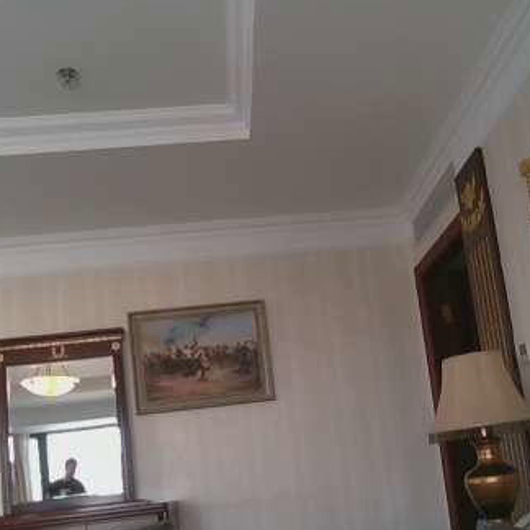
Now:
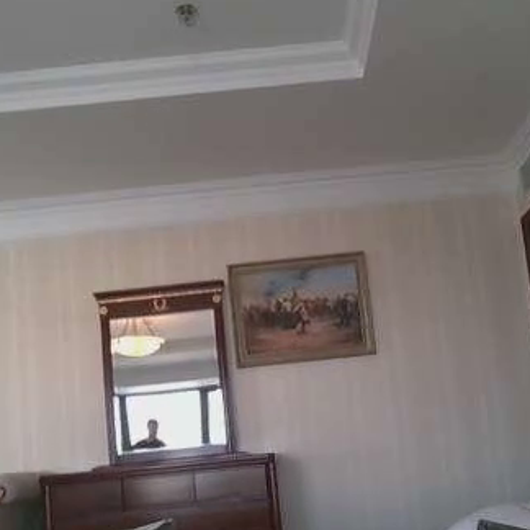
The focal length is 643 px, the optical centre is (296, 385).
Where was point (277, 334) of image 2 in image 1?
[177, 381]
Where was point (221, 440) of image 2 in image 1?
[119, 489]
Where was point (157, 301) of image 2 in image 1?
[56, 349]
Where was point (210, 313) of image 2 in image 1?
[109, 360]
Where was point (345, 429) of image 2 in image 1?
[245, 475]
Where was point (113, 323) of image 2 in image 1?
[10, 370]
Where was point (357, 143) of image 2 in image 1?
[253, 196]
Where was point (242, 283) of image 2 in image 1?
[143, 330]
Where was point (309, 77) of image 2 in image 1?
[196, 137]
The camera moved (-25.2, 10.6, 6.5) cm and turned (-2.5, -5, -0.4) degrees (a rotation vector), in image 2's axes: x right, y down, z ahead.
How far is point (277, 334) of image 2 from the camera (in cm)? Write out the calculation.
In image 1: (177, 381)
Lens distortion: small
Corrected for the turn = (177, 381) rotated by (2.5, 5, 0.4) degrees = (234, 352)
Disparity in x = 234 − 277 = -43 px
Pixels from centre = 234 − 296 = -62 px
Depth = (focal length × move right − pixels from centre × move ahead) ÷ disparity = (643 × (-25.2) − (-62) × 6.5) ÷ (-43) = (-16203.6 − (-403)) ÷ (-43) = -15800.6 ÷ (-43) = 367.5 cm
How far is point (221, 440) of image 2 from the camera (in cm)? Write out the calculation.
In image 1: (119, 489)
Lens distortion: small
Corrected for the turn = (119, 489) rotated by (2.5, 5, 0.4) degrees = (178, 458)
Disparity in x = 178 − 221 = -43 px
Pixels from centre = 178 − 296 = -118 px
Depth = (focal length × move right − pixels from centre × move ahead) ÷ disparity = (643 × (-25.2) − (-118) × 6.5) ÷ (-43) = (-16203.6 − (-767)) ÷ (-43) = -15436.6 ÷ (-43) = 359.0 cm
